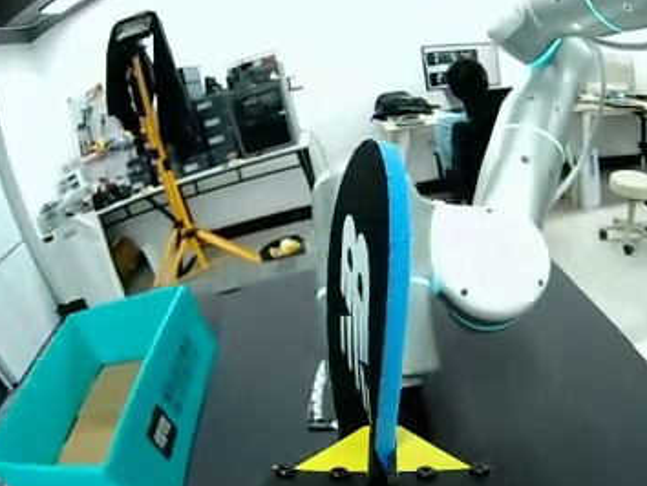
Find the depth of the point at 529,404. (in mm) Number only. 398
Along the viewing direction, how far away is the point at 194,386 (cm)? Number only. 54.9
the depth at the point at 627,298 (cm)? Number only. 147.2
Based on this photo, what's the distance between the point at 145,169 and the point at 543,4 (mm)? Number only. 2749
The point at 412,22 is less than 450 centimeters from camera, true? yep
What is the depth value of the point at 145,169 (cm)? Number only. 259.4
